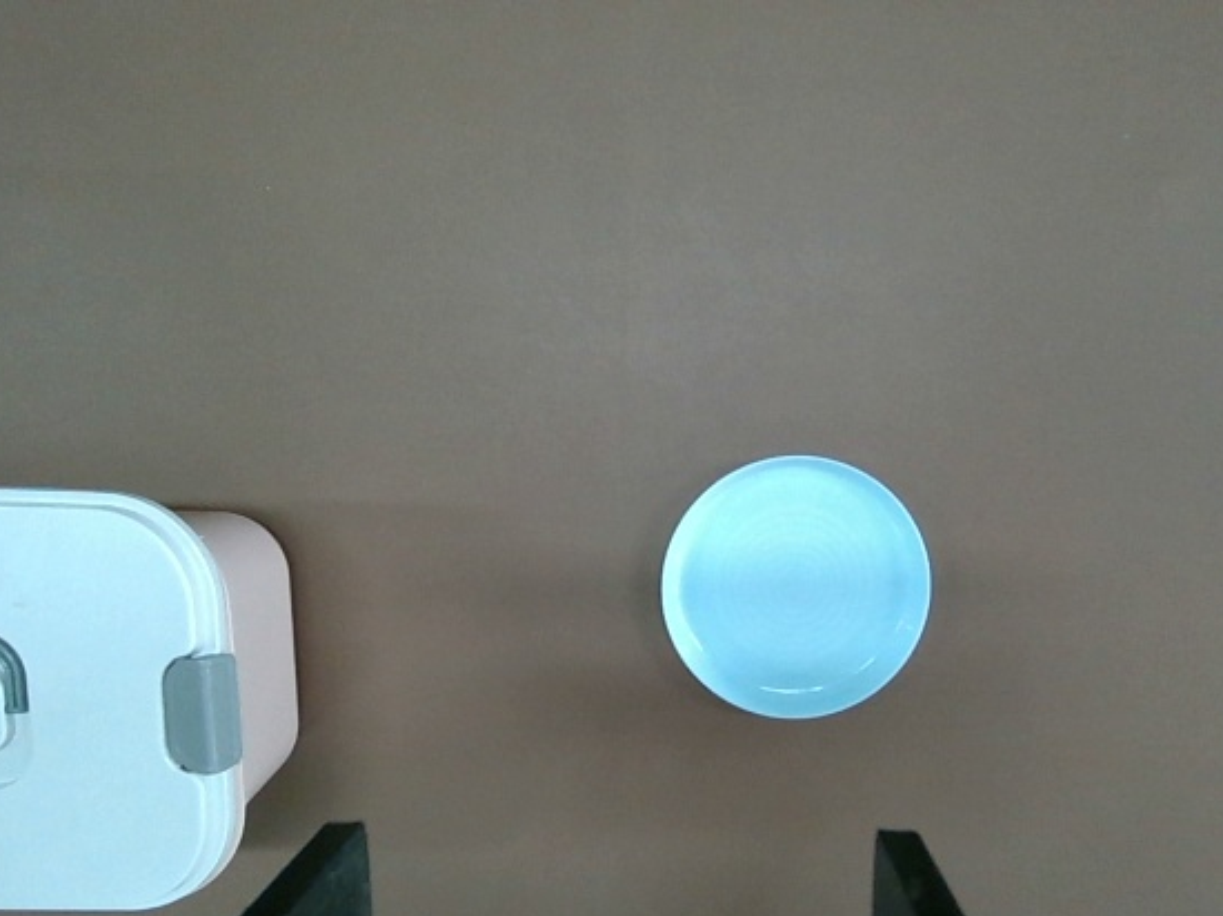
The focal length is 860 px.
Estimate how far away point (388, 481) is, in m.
0.602
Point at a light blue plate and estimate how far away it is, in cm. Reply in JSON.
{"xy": [797, 576], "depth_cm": 60.2}
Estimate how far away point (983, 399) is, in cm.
58.8
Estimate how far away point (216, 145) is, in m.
0.571
